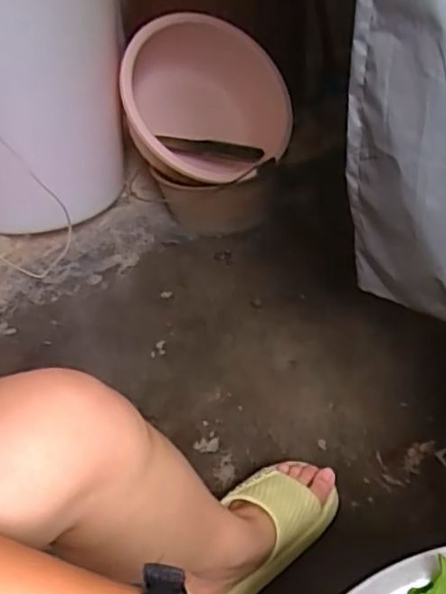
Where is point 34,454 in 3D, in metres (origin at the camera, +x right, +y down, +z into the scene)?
(-0.102, 0.086, 0.337)

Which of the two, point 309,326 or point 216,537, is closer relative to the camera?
point 216,537

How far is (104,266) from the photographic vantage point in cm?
116.6

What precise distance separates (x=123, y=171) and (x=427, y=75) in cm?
90.3

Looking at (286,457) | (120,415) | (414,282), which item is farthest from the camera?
(286,457)

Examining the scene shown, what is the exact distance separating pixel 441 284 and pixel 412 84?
204 mm

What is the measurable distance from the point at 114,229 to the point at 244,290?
32.8 centimetres

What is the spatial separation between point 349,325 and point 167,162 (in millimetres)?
425

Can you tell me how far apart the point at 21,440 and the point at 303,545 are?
464 millimetres

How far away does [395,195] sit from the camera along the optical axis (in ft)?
1.883

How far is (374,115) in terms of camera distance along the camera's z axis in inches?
20.55

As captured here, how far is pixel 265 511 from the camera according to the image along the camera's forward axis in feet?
2.253

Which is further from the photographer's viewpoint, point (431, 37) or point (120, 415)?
point (431, 37)

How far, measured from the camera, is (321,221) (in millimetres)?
1183

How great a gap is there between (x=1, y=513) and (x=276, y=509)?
41.5 cm

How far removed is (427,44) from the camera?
17.96 inches

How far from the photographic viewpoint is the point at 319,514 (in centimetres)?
72.5

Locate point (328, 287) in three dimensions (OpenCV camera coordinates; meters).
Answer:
(0.180, -0.015, 1.040)

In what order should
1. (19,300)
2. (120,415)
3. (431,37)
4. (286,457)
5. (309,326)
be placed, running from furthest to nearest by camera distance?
(19,300)
(309,326)
(286,457)
(431,37)
(120,415)

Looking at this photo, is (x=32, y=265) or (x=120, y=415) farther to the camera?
(x=32, y=265)

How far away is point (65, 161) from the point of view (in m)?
1.121

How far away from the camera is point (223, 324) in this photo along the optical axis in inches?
39.82

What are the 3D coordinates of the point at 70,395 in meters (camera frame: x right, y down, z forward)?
(-0.090, 0.058, 0.364)
